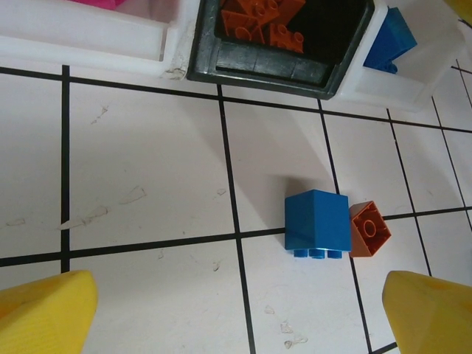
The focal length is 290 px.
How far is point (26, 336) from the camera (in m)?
0.07
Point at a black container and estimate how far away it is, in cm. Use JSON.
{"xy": [333, 25], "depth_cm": 21.6}
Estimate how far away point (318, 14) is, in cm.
22.9
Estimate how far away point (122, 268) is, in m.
0.16
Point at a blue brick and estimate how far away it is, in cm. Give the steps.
Position in the image: (317, 214)
Endpoints: (318, 190), (318, 258)
Span in pixels = 258 - 190 = 68 px
Physical span: about 4.5 cm
Depth = focal length * physical span / span in pixels = 290 * 4.5 / 68 = 19.2 cm
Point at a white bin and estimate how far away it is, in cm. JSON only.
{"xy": [148, 42], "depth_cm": 15.5}
